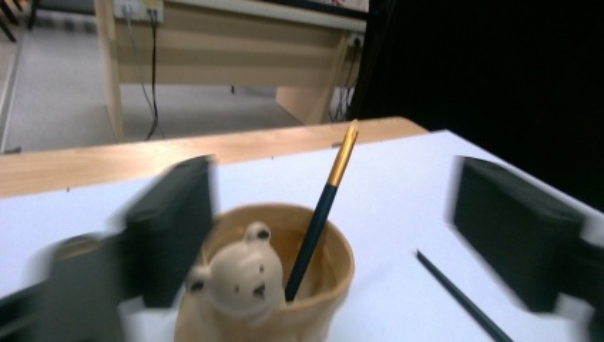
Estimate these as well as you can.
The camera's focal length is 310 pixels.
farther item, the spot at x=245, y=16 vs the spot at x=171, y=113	The spot at x=171, y=113.
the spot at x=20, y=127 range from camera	4.9ft.
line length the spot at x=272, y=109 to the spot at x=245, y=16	3.0ft.
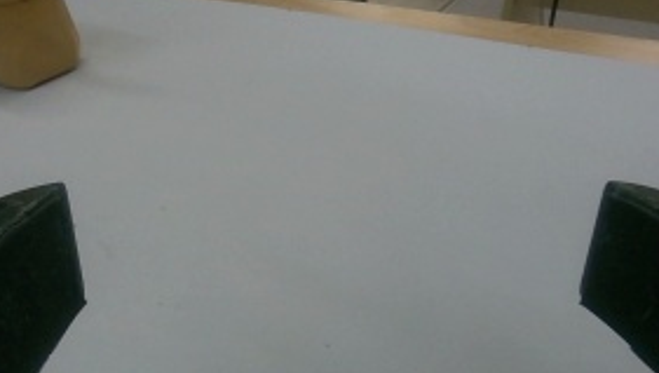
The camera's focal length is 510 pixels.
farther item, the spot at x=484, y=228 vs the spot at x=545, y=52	The spot at x=545, y=52.
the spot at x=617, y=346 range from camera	0.6ft.
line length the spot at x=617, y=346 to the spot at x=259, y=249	0.5ft.
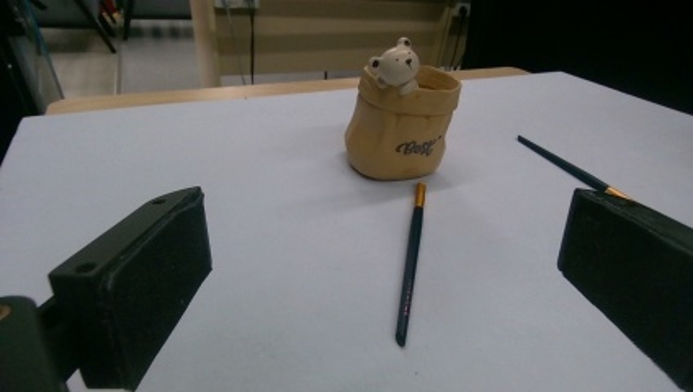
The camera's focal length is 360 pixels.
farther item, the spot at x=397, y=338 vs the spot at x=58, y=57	The spot at x=58, y=57.
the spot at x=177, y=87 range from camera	7.5ft.
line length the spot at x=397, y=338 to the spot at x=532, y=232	0.5ft.
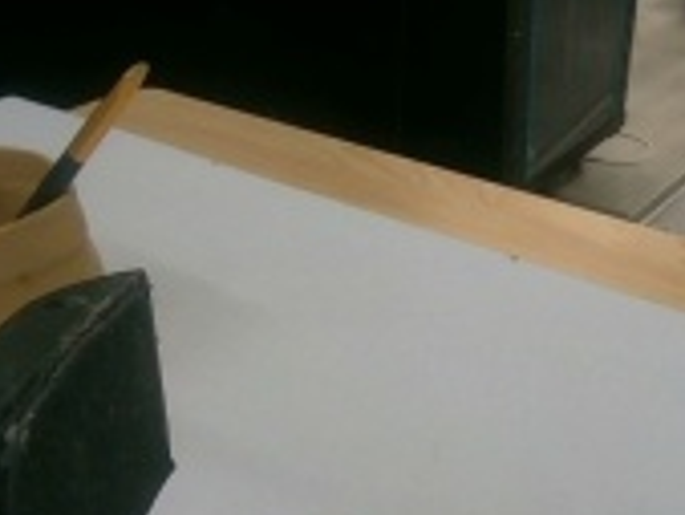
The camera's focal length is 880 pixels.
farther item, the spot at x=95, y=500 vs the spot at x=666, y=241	The spot at x=666, y=241.
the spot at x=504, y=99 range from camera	5.2ft.
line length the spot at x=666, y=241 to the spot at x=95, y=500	1.4ft.
